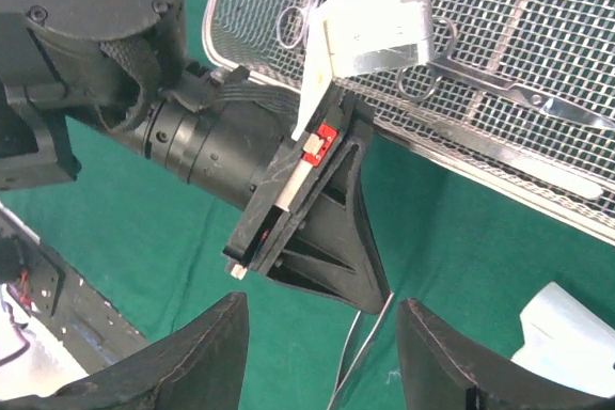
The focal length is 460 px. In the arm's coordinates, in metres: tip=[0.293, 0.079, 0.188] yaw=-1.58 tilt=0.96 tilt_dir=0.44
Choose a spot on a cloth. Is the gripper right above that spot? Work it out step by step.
Cloth: pixel (475, 250)
Where the gripper would land: (466, 269)
Error right in the picture: about 0.007 m
Error up in the picture: about 0.012 m
Picture right, in the arm's axes = (cos(yaw), sin(yaw)) = (cos(-1.58), sin(-1.58)) = (-0.009, -1.000)
Picture up, in the arm's axes = (-sin(yaw), cos(yaw)) = (1.000, -0.009)
Move = error right * picture right + error up * picture up = 0.007 * (-0.009, -1.000) + 0.012 * (1.000, -0.009) = (0.012, -0.007) m
Goal = tip + move = (0.293, 0.079) + (0.012, -0.007) = (0.305, 0.072) m
Distance to move = sqrt(0.012^2 + (-0.007)^2) = 0.014 m
Lined up (within 0.02 m)? 0.014 < 0.02, so yes
